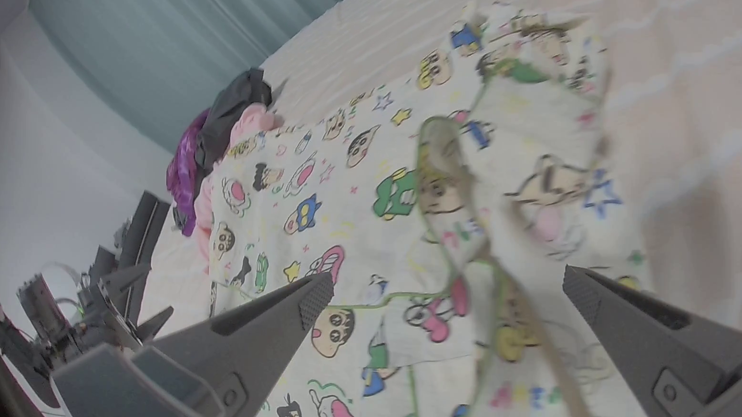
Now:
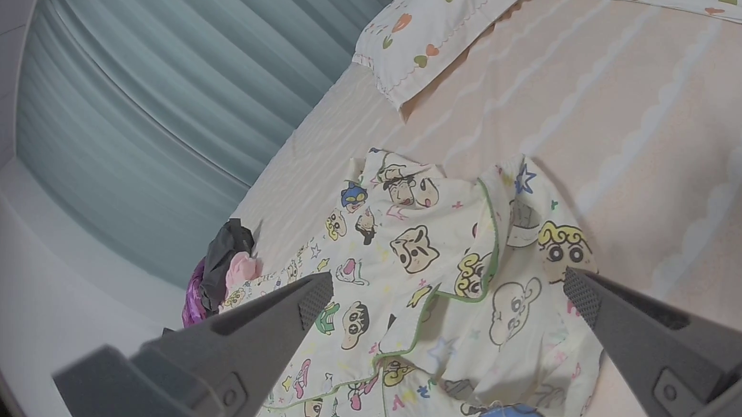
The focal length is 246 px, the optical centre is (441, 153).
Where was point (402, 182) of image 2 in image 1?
[549, 33]
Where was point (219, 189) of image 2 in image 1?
[236, 51]
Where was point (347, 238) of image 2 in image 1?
[447, 85]
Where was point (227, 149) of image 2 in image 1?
[256, 11]
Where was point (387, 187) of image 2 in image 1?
[527, 35]
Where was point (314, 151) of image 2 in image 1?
[374, 14]
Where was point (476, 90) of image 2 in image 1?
out of view
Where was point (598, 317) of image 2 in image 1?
on the gripper
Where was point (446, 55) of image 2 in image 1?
out of view
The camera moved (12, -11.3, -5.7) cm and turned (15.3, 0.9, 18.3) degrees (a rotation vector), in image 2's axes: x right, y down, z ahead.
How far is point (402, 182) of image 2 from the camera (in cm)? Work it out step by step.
Match in image 1: (549, 33)
Lens distortion: too large to triangulate
Depth ≈ 29.0 cm
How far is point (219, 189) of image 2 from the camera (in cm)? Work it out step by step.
Match in image 1: (236, 51)
Lens distortion: too large to triangulate
Depth ≈ 135.3 cm
